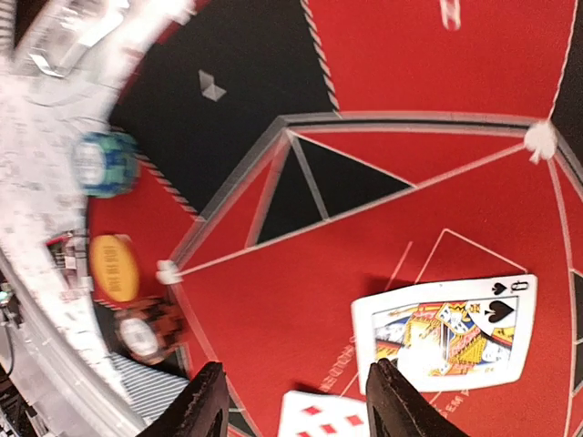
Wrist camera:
> Seen from the camera, which is farther off, point (x=117, y=195) or point (x=222, y=36)?
(1) point (x=117, y=195)
(2) point (x=222, y=36)
1
> Quick one: point (x=388, y=335) or point (x=427, y=31), which is farther out from the camera?
(1) point (x=427, y=31)
(2) point (x=388, y=335)
2
> Taking depth into account, what's the distance between point (x=450, y=53) and point (x=117, y=195)?
(1) 5.3cm
(2) 39.4cm
(3) 10.4cm
(4) 20.2cm
4
